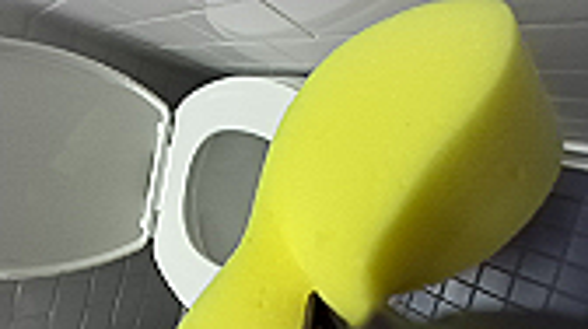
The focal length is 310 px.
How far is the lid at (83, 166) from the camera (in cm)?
52.5
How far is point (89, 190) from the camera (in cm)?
53.0
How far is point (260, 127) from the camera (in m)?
0.439
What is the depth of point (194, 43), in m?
0.477
